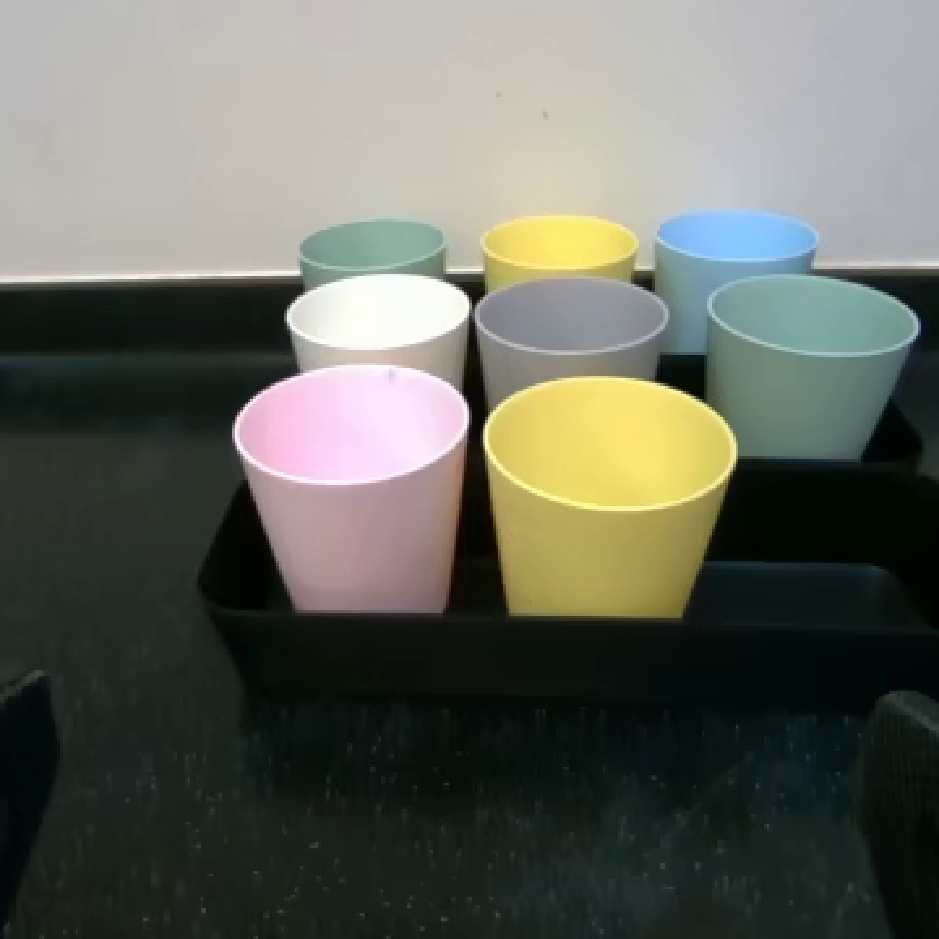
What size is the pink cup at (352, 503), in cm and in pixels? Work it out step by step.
Real size ≈ 8.5 cm
Opposite edges: (352, 366), (352, 611)
Size in the image = 611 − 366 = 245 px
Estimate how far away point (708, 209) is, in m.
0.461
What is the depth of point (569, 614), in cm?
26.5
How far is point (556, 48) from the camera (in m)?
0.430
